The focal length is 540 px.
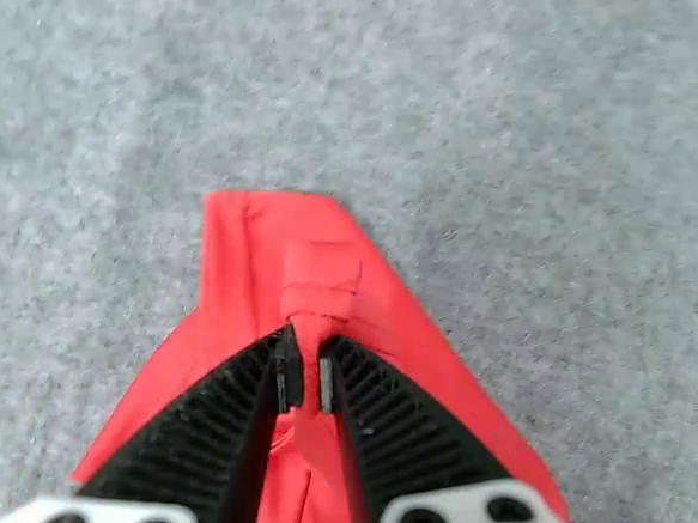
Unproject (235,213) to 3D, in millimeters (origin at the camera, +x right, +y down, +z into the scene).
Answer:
(-47, -20, 222)

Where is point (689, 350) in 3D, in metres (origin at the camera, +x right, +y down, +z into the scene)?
(0.156, 0.041, 0.258)

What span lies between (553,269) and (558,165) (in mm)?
46

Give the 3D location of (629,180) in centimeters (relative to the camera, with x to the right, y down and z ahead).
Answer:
(12.5, -3.7, 25.0)

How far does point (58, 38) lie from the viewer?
21.6 centimetres

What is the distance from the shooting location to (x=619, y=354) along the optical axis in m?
0.253

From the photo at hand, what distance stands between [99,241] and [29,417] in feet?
0.255

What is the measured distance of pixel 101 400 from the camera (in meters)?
0.224

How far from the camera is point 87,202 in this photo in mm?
219

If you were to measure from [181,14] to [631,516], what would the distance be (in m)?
0.299

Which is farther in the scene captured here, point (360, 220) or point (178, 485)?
point (360, 220)

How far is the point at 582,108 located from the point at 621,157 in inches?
1.12

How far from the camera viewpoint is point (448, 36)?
0.776 feet

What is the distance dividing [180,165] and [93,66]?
2.06 inches

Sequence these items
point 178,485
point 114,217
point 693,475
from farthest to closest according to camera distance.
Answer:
point 693,475
point 114,217
point 178,485

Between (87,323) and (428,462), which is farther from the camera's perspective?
(87,323)

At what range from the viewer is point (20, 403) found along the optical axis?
0.220m

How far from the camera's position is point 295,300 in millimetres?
134

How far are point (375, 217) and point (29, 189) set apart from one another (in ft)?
0.467

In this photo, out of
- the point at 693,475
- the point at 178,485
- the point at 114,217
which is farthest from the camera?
the point at 693,475

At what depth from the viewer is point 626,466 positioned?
0.257 metres

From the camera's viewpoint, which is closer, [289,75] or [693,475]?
[289,75]

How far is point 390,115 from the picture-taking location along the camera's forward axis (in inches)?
9.25
